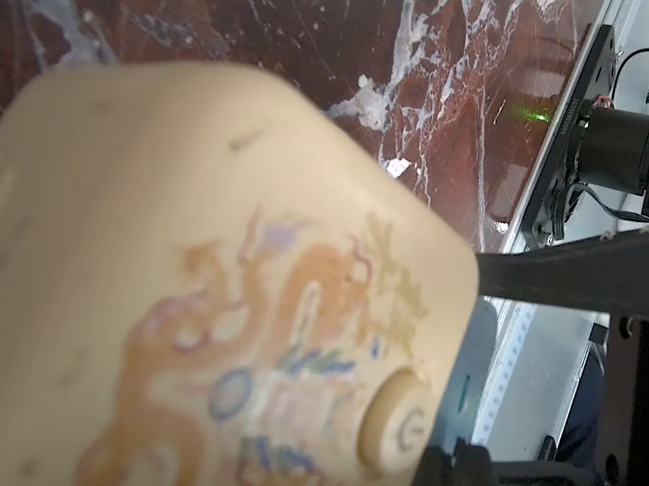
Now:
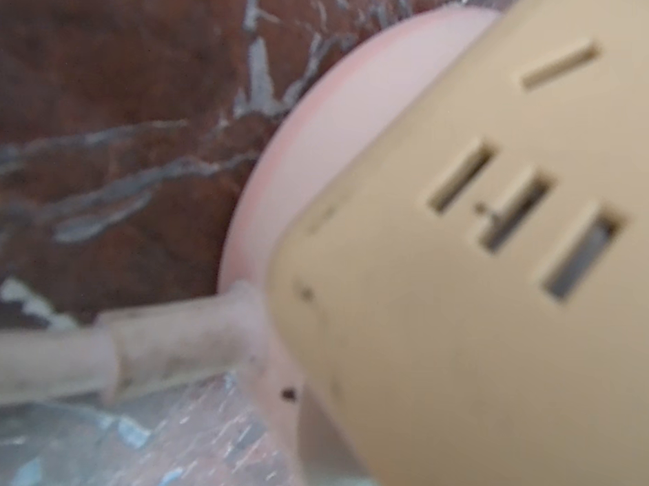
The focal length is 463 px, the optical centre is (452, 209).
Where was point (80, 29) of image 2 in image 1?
out of view
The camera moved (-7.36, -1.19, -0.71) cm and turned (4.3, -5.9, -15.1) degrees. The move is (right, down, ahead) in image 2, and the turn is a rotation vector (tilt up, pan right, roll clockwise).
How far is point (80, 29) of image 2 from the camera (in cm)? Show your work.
In image 1: out of view, so can't triangulate
Depth by eye ≈ 5.3 cm
